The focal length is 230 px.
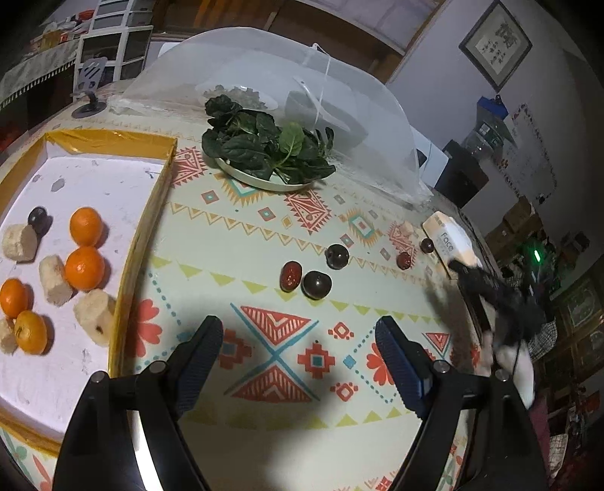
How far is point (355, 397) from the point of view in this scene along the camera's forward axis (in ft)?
0.60

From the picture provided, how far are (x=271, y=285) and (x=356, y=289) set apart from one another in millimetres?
104

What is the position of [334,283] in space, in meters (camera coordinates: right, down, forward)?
(0.038, 0.030, 0.255)

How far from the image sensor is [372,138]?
41.4cm

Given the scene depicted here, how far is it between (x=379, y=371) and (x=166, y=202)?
0.947 feet

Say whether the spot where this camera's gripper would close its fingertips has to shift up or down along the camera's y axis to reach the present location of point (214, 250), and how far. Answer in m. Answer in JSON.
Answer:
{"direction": "up", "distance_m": 0.040}

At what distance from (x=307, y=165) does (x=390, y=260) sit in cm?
18.2

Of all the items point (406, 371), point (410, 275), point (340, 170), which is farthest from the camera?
point (340, 170)

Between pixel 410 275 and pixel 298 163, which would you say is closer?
pixel 298 163

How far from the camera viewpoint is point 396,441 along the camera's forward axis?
165mm

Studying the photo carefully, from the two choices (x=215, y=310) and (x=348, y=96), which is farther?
(x=348, y=96)

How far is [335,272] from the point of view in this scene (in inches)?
10.40

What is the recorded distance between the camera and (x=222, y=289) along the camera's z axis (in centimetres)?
19.4

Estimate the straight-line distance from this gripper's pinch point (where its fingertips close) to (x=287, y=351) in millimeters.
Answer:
73

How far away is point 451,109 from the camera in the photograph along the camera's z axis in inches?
42.83

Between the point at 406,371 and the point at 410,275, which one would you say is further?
the point at 410,275

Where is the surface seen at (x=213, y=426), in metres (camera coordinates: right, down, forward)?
(-0.062, 0.122, 0.125)

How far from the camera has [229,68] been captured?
360 mm

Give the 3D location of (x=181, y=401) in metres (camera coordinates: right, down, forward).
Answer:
(-0.041, 0.051, 0.061)

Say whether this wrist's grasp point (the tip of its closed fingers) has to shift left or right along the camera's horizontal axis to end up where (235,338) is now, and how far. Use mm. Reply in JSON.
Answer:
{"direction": "left", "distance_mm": 51}

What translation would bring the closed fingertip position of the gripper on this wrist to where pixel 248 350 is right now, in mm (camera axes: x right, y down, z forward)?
(-41, 41, 42)

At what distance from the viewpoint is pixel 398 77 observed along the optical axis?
98.8 cm

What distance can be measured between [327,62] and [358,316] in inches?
18.62

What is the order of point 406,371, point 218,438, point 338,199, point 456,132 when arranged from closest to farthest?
point 406,371
point 218,438
point 338,199
point 456,132

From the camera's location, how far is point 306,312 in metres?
0.22

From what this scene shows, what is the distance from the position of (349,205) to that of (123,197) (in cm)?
32.2

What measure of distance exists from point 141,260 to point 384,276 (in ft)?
0.93
